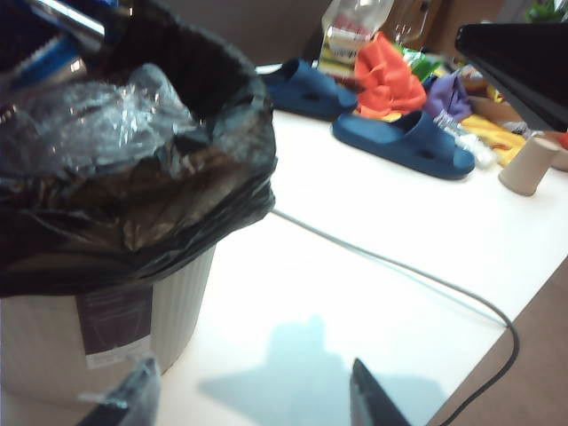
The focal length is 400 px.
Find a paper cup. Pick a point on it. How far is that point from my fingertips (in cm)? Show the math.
Where the fingertips would meet: at (252, 375), depth ~ 9.5 cm
Paper cup: at (529, 163), depth ~ 75.6 cm
Ahead = object depth - fingertip depth = 75.6 - 9.5 = 66.1 cm
Right of the fingertips ~ 45.3 cm
Down from the fingertips ~ -13.2 cm
Straight-line distance = sqrt(ahead**2 + right**2 + down**2) = sqrt(66.1**2 + 45.3**2 + (-13.2)**2) = 81.2 cm
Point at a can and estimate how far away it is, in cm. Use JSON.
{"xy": [53, 328], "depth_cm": 24.2}
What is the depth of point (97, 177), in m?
0.160
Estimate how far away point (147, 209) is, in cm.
17.3
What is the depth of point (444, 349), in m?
0.467
